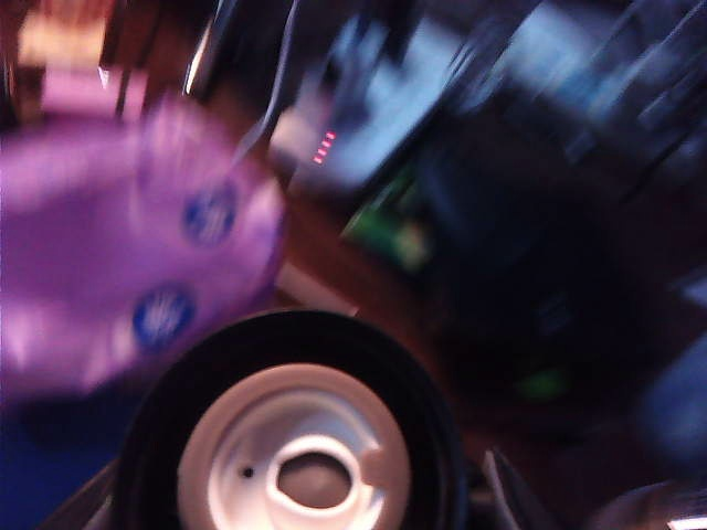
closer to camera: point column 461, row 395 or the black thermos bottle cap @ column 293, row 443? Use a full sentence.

Weighing point column 461, row 395 against the black thermos bottle cap @ column 293, row 443 for camera distance, the nearer is the black thermos bottle cap @ column 293, row 443.

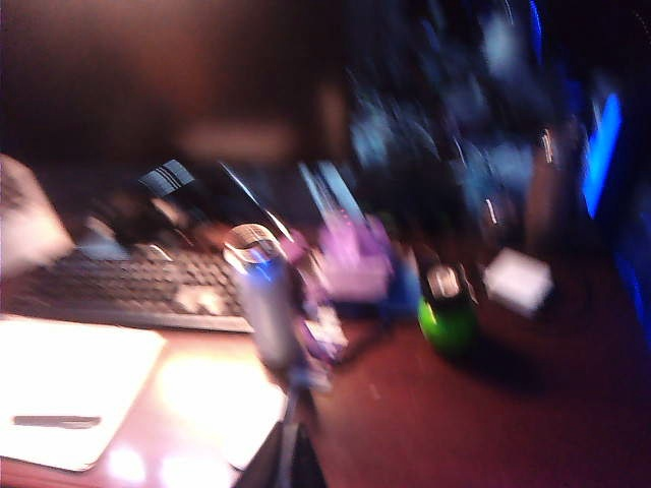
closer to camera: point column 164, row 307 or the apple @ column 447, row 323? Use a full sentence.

Weighing point column 164, row 307 against the apple @ column 447, row 323 for camera distance, the nearer is the apple @ column 447, row 323.

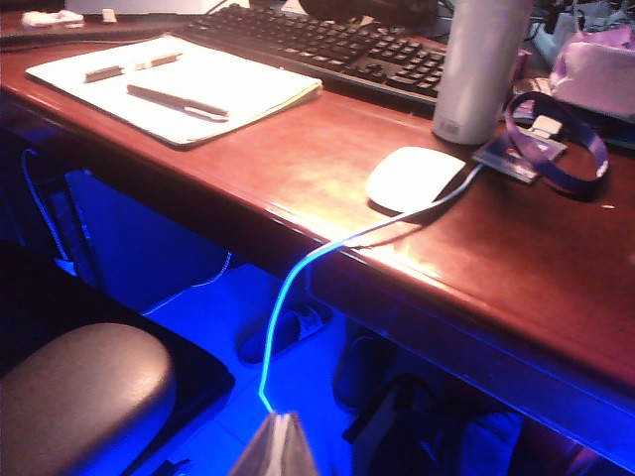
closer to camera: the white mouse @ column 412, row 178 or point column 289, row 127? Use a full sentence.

Weighing the white mouse @ column 412, row 178 against point column 289, row 127 for camera distance, the nearer is the white mouse @ column 412, row 178.

